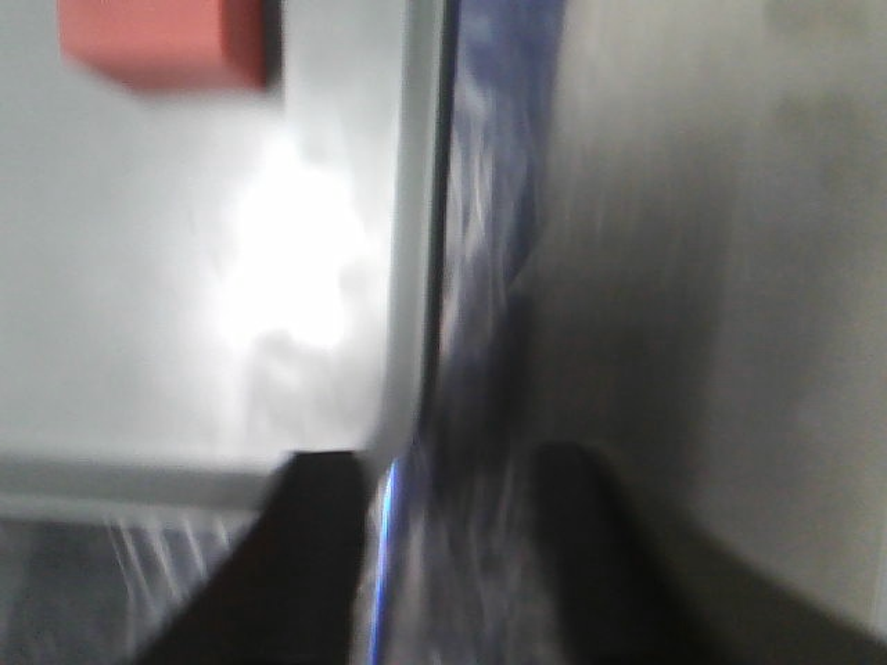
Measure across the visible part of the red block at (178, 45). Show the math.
Physical span ≈ 4.6 cm
Edge pixels: (61, 45), (262, 45)
Span in pixels = 262 - 61 = 201 px
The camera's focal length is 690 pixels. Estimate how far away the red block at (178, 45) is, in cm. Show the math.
Distance from the camera = focal length × physical span / span in pixels = 690 × 4.6 / 201 = 15.8 cm
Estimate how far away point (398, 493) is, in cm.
19.8
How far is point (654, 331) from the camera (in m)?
0.194
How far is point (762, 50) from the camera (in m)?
0.188
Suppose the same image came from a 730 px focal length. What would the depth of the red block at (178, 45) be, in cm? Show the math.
Distance from the camera = focal length × physical span / span in pixels = 730 × 4.6 / 201 = 16.7 cm
